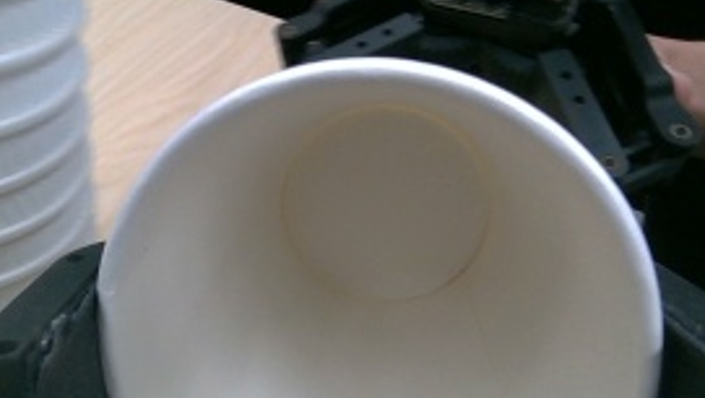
From where this photo was taken, how far away is the spot at pixel (680, 157)? A rough figure will do.
Answer:
About 168 millimetres.
From where this photo was taken, how far away is the spot at pixel (300, 313)? A rough figure will do.
Answer:
About 123 millimetres.
From where this photo was taken, how far away is the spot at pixel (123, 297)? A rough figure will do.
Answer:
About 76 millimetres.
From where this photo was taken, how far away is the spot at pixel (100, 269)? A rough figure will do.
Answer:
About 74 millimetres.
From where this photo was taken, how far away is the spot at pixel (568, 388)? A rough figure will do.
Answer:
About 83 millimetres.
From where this photo was taken, how far away is the spot at pixel (456, 29)? A rough figure will do.
Answer:
About 198 millimetres.
Is it more than 180 millimetres from the camera to the spot at pixel (269, 378)? True or false?
Answer:
False.
Give me the direct distance from the spot at pixel (269, 378) to the spot at pixel (123, 297). A rough figure will do.
Answer:
About 35 millimetres.
